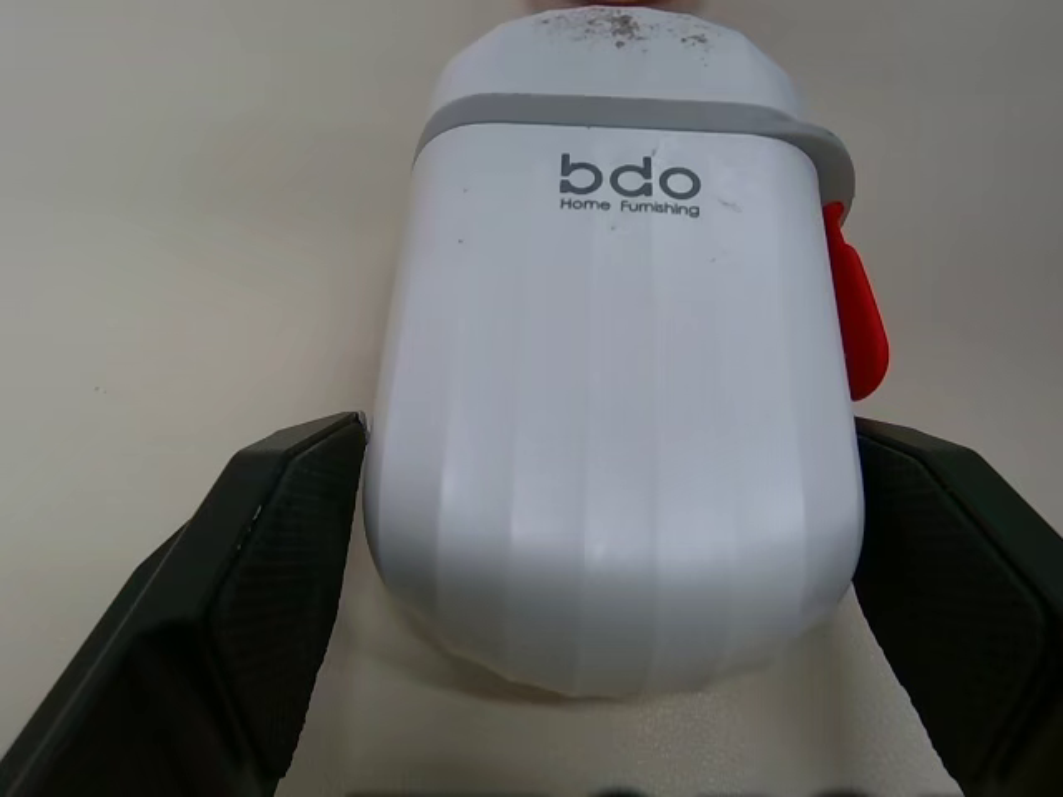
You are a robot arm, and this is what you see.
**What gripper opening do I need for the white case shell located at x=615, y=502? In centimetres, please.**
5.8

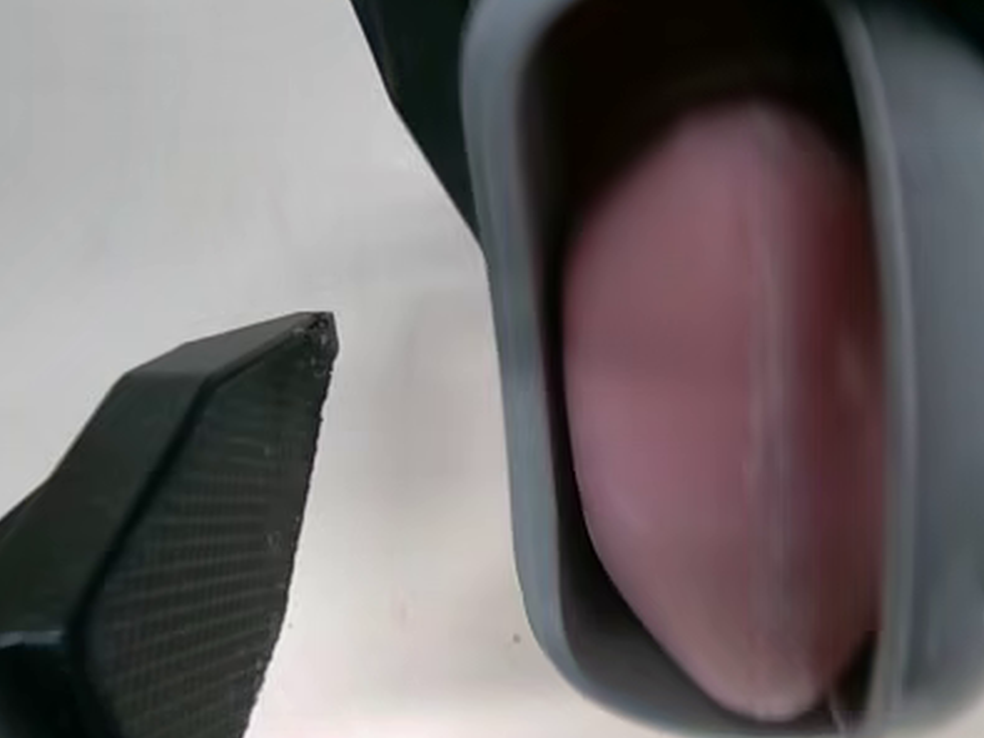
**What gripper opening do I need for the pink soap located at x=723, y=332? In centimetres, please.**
2.2

